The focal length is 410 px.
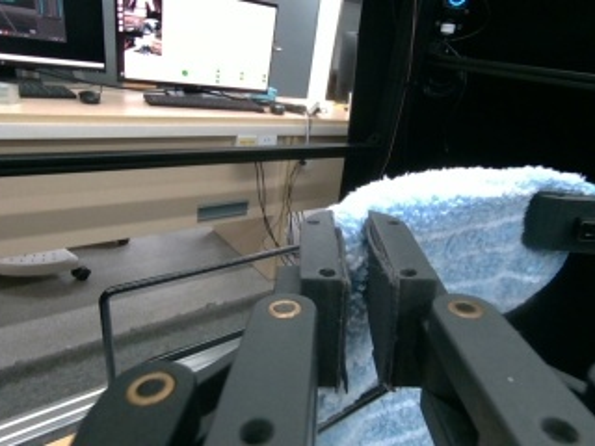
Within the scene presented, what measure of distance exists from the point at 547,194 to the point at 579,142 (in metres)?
1.167

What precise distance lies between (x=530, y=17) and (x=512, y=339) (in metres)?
1.414

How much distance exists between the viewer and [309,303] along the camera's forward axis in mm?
73

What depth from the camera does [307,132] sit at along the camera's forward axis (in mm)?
1630

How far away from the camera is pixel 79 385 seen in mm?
1208

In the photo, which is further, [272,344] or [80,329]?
[80,329]

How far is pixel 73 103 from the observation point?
1.259 meters

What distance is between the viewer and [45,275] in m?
1.665

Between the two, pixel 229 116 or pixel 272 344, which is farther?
pixel 229 116

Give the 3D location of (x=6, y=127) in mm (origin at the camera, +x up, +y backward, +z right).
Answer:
(240, -1023, -730)

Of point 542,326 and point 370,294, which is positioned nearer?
point 370,294

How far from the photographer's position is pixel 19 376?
1.204 m

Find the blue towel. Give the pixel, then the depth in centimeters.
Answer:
[471,231], 15.4 centimeters

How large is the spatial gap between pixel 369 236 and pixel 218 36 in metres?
1.721

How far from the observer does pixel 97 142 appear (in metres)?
1.171

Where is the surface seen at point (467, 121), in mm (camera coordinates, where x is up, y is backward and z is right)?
(348, -1368, 585)

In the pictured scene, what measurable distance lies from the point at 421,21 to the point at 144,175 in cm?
103.1

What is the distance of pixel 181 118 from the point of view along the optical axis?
52.57 inches
